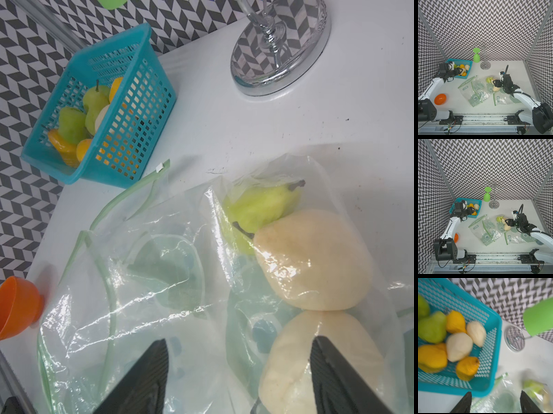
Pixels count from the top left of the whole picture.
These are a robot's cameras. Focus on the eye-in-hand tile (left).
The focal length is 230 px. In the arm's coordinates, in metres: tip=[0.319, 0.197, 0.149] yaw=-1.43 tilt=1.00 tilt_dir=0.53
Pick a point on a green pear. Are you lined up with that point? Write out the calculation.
Green pear: pixel (263, 207)
Where the gripper would land, going straight down: (285, 339)
Gap right in the image: about -0.005 m
Gap up in the image: about 0.089 m
Image right, in the arm's axes = (cos(yaw), sin(yaw)) = (cos(-1.43), sin(-1.43)) = (0.140, -0.990)
Image up, in the arm's axes = (-sin(yaw), cos(yaw)) = (0.990, 0.140)
Move = gap right * image right + gap up * image up = -0.005 * (0.140, -0.990) + 0.089 * (0.990, 0.140) = (0.087, 0.017) m
New position = tip + move = (0.319, 0.197) + (0.087, 0.017) = (0.406, 0.214) m
Distance to move = sqrt(0.087^2 + 0.017^2) = 0.089 m
Lined up (within 0.02 m)? 0.089 >= 0.02, so no
